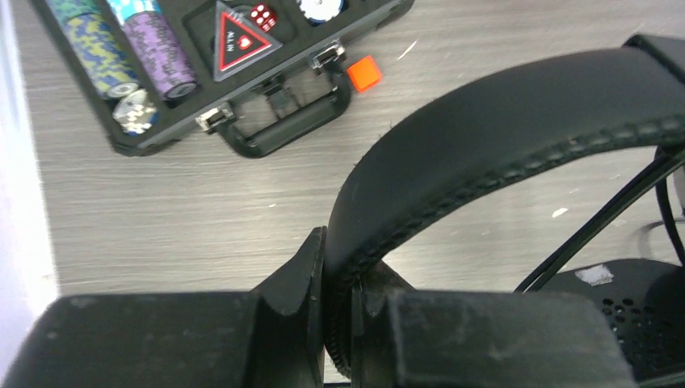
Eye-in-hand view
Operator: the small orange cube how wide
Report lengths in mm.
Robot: 29 millimetres
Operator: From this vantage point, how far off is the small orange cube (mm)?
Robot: 347 millimetres
